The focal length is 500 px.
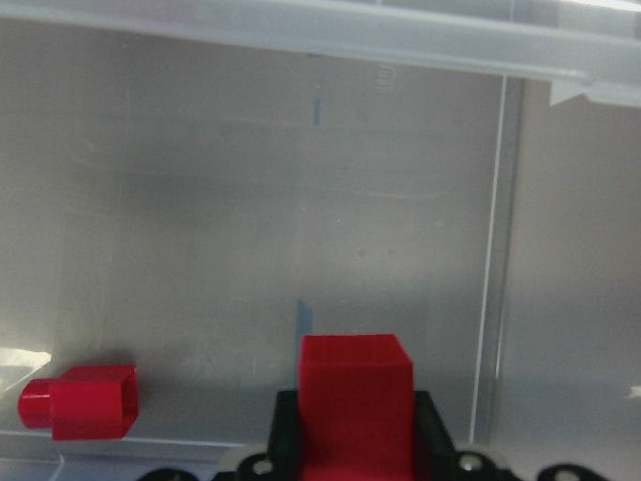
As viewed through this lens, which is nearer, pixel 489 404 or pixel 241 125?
pixel 241 125

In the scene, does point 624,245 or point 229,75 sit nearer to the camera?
point 229,75

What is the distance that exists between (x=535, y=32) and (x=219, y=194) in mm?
198

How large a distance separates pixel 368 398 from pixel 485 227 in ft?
0.656

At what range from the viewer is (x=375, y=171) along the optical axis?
307 mm

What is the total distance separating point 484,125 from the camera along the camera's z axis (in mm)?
311

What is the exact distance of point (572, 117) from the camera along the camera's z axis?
0.316m

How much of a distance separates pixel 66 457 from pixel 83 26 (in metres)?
0.256

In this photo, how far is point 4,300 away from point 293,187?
0.182 metres

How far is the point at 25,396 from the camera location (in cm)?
26.6

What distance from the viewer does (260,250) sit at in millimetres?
303

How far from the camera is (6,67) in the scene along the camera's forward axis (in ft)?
0.936

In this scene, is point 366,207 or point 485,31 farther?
point 366,207

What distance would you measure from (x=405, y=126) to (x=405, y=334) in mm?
130

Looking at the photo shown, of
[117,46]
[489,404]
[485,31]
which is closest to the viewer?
[485,31]

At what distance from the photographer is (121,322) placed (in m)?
0.297

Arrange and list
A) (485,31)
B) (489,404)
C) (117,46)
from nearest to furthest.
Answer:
(485,31)
(117,46)
(489,404)

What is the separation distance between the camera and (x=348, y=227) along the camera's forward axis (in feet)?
1.006

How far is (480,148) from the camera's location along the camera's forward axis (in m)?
0.312

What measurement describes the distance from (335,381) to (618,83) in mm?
129

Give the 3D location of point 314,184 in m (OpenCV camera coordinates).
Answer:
(-0.004, -0.035, 0.304)

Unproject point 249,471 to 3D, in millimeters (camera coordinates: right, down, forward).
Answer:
(-16, 51, 111)

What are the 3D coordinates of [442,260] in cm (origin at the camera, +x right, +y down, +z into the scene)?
(7.7, 1.3, 31.3)
